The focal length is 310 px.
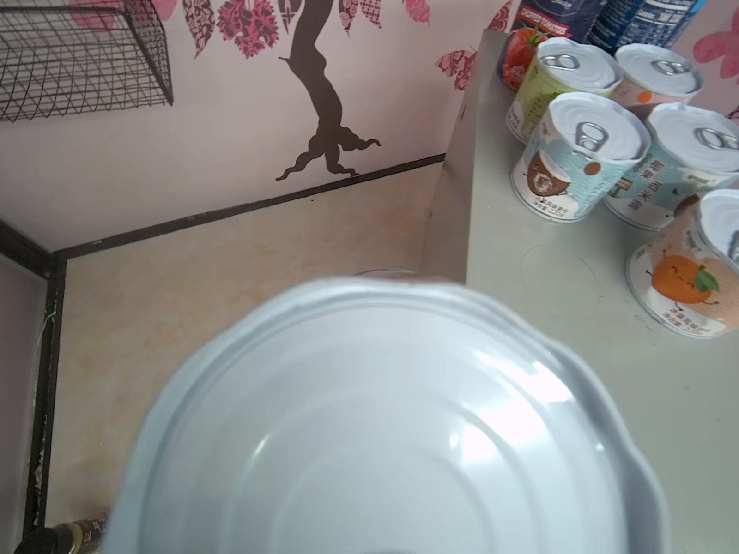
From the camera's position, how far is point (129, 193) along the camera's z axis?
591 millimetres

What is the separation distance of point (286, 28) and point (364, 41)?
0.457 ft

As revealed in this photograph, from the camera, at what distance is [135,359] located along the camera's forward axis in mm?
530

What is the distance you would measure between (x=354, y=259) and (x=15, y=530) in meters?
0.616

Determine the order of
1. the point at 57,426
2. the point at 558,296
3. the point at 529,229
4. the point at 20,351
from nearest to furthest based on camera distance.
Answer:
the point at 558,296 < the point at 529,229 < the point at 57,426 < the point at 20,351

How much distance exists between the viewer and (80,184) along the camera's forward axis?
0.545m

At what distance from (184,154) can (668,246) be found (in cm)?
68.4

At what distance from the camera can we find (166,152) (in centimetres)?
56.0

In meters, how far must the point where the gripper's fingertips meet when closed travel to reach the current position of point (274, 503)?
0.033

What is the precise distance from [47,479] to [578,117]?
29.47 inches

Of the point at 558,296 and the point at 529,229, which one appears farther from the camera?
the point at 529,229

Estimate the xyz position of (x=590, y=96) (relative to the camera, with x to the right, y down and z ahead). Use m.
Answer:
(0.176, -0.135, 0.235)

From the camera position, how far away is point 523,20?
293 mm

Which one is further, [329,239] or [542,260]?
[329,239]

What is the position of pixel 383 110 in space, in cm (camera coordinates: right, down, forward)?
(3.2, -34.1, 66.5)

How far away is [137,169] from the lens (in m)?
0.561

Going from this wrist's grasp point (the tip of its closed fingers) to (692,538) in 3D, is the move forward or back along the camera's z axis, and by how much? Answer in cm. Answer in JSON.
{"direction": "forward", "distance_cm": 6.7}

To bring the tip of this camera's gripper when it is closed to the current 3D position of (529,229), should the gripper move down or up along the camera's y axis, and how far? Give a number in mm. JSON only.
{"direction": "up", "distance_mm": 84}

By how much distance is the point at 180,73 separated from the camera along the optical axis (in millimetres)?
474

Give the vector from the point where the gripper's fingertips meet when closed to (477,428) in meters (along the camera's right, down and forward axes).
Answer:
(0.031, -0.003, 0.001)

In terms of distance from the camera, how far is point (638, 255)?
0.229m

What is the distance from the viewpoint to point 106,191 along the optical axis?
1.878ft

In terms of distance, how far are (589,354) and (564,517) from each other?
0.467ft

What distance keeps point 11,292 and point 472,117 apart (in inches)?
30.98

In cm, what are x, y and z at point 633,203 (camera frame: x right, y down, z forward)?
(22.0, -5.7, 24.8)

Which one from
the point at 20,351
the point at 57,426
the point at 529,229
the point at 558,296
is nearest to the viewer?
the point at 558,296

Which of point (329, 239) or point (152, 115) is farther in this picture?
point (329, 239)
